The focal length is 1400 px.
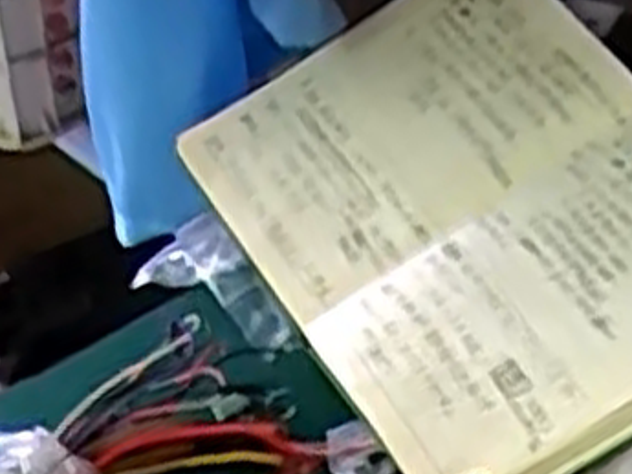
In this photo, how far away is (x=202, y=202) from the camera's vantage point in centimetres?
81.2

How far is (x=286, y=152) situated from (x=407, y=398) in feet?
0.585

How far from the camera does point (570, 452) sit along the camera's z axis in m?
0.600

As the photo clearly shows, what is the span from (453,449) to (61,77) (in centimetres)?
61.1

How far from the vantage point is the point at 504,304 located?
0.645 metres

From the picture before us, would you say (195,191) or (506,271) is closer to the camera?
(506,271)

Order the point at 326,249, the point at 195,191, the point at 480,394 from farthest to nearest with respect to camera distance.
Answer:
1. the point at 195,191
2. the point at 326,249
3. the point at 480,394

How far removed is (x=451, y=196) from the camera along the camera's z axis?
2.326 feet

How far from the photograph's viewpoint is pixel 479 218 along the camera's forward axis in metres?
0.694

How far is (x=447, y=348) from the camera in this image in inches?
25.01

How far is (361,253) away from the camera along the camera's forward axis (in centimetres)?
70.9

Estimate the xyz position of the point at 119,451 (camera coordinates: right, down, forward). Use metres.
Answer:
(-0.092, 0.100, 0.651)

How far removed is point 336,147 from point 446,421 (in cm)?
18.8

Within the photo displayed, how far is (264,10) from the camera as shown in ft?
2.444

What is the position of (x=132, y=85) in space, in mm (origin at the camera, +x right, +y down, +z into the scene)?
(-108, -89, 823)

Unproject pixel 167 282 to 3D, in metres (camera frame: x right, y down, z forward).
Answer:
(-0.084, 0.026, 0.795)

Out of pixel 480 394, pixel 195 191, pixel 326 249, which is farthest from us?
pixel 195 191

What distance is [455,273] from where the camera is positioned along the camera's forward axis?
0.667m

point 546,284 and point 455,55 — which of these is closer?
point 546,284

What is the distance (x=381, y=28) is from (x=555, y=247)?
18.2 centimetres

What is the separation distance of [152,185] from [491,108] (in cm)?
22.5

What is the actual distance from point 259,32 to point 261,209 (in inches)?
4.25
